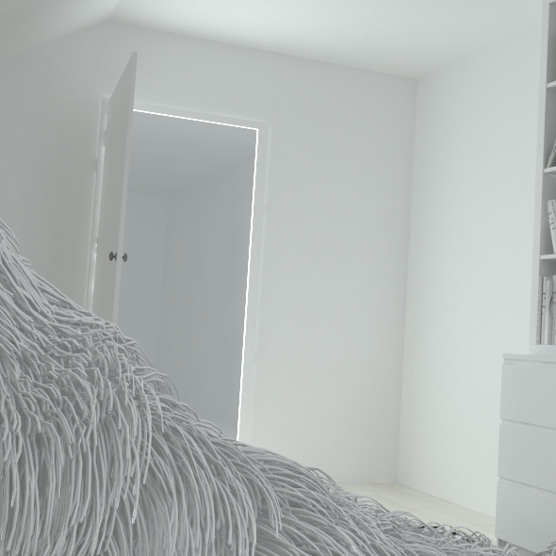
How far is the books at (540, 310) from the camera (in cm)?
359.6
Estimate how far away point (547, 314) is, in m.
3.577
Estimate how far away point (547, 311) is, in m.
3.557
